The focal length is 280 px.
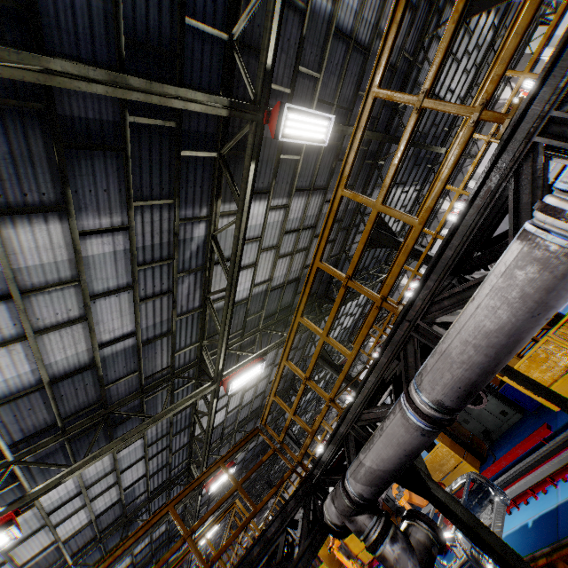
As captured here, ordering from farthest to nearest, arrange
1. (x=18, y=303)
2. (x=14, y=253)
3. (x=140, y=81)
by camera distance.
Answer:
(x=18, y=303) > (x=14, y=253) > (x=140, y=81)

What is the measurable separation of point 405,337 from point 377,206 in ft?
4.98

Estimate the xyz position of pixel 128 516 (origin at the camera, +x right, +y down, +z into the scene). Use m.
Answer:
(-6.40, 9.57, 11.66)

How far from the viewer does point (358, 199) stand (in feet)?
10.6

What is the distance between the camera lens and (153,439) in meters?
10.2

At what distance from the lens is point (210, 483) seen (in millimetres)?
13148

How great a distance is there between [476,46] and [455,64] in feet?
5.43

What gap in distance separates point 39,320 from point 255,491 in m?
28.7

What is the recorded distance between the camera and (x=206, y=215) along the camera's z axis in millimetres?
6785

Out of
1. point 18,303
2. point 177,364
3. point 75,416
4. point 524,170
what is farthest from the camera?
point 177,364

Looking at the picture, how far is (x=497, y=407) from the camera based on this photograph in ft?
36.1

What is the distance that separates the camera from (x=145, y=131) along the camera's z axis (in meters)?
4.93

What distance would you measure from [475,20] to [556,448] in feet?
50.8

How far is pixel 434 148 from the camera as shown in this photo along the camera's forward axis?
12.4m

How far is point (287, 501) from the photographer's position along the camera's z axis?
4887 mm

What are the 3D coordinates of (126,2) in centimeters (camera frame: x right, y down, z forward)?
(-218, -390, 393)

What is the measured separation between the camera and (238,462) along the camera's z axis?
19578 millimetres

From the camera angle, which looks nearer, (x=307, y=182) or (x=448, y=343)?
(x=448, y=343)

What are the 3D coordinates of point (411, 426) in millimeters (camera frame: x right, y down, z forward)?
(1302, 1456, 2902)

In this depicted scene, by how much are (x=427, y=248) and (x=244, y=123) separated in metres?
5.02

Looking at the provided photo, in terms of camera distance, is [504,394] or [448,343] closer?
[448,343]

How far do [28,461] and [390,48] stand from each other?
9.78 metres

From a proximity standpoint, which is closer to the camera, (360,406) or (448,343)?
(448,343)
